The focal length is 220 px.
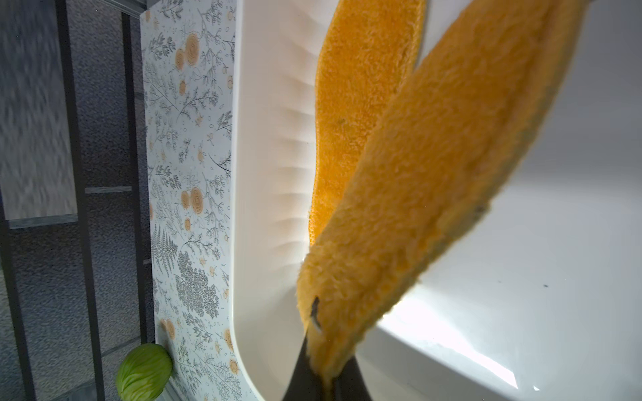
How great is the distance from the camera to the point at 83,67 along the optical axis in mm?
406

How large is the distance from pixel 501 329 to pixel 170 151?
0.476 m

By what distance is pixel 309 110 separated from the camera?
0.191 metres

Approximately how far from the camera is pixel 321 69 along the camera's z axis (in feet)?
0.590

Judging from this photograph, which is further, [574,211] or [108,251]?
[108,251]

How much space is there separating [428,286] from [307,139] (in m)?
0.143

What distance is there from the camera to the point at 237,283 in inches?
7.11

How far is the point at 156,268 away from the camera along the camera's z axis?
0.484m

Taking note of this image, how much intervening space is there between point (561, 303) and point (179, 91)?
472 millimetres

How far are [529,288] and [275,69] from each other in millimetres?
206

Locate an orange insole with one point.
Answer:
[434,166]

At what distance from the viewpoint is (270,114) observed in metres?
0.169

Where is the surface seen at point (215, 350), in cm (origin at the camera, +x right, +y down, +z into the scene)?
(-17.5, 22.3, 36.1)

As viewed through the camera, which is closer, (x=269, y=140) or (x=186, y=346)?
(x=269, y=140)

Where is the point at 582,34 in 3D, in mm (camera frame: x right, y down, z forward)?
(120, -73, 103)

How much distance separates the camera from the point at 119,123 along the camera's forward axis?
0.458m

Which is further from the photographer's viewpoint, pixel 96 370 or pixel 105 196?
pixel 96 370

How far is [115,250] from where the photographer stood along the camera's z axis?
49.0cm
